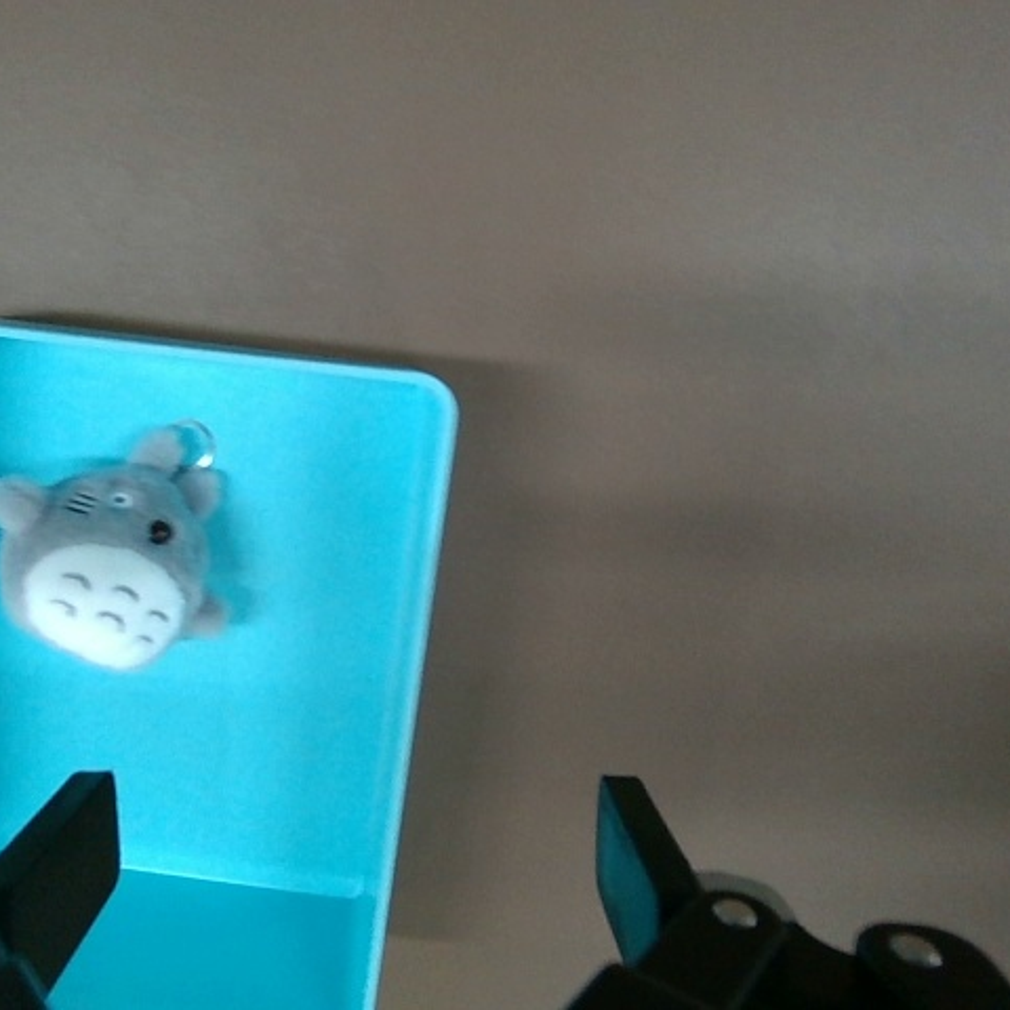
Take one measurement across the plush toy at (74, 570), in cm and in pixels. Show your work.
True size ≈ 8.9 cm
Endpoints: (0, 592), (202, 533)
Size in the image = √((202 − 0)² + (592 − 533)²) = 210 px
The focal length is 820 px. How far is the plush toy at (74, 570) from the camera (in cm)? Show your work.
Distance from the camera = focal length × true size / size in the image = 820 × 8.9 / 210 = 34.8 cm
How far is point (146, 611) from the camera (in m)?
0.35
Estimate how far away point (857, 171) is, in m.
0.35
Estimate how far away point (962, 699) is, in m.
0.42
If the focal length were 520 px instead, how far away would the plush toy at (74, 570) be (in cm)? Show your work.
Distance from the camera = focal length × true size / size in the image = 520 × 8.9 / 210 = 22.0 cm
